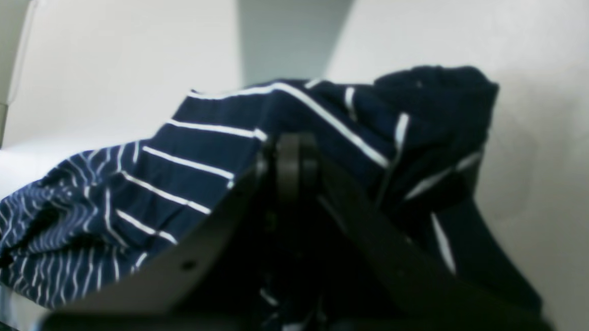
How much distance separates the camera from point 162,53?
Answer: 29.1 centimetres.
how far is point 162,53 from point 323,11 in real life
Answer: 18.5 centimetres.
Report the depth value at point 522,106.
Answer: 12.9 centimetres.
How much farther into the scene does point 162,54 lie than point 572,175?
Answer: 17.5 centimetres.
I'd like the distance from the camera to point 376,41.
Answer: 17.3 centimetres.
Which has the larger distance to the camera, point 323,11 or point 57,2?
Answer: Point 57,2.
